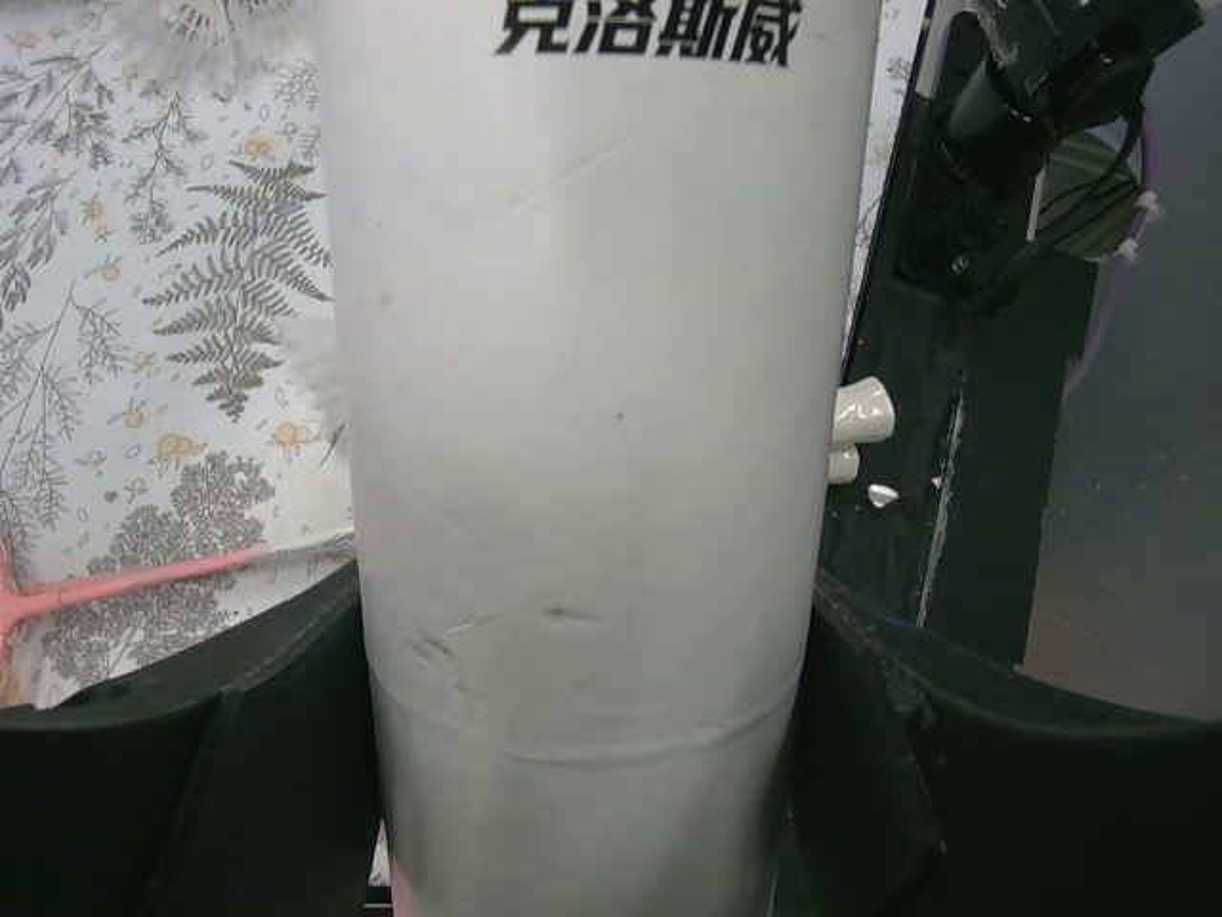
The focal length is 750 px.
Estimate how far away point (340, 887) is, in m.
0.106
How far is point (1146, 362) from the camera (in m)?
0.424
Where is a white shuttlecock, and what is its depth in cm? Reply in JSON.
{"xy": [312, 342], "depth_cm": 40.1}
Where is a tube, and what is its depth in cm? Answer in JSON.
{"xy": [592, 218], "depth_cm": 6.6}
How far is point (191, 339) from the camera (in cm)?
39.8
